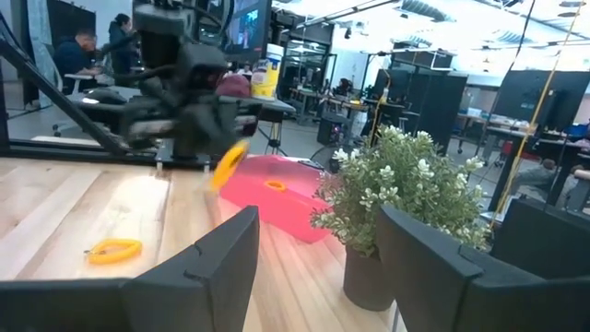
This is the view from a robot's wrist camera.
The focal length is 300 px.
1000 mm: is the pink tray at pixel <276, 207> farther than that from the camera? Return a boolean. False
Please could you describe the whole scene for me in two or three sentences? In the foreground, dark gripper fingers point towards a light wooden table with a leafy potted plant, a pink container and some yellow-orange loops. A dark robot arm, partly blurred, is over the table on the left. Behind it is a bright, open workspace with desks, equipment and a few people.
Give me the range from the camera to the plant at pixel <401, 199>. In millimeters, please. 274
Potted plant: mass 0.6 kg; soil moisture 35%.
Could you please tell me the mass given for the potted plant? 0.6 kg
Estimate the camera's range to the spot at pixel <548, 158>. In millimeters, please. 2423
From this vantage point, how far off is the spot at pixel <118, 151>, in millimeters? 672
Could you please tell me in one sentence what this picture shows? A wooden table in a busy workspace holds a potted plant, a pink container and yellow-orange loop-shaped items, with a dark robot arm reaching over it.
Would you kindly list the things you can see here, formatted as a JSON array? ["wooden table", "potted plant", "pink container", "yellow-orange loop-shaped items", "dark robot arm", "gripper fingers", "people", "desks", "screen"]
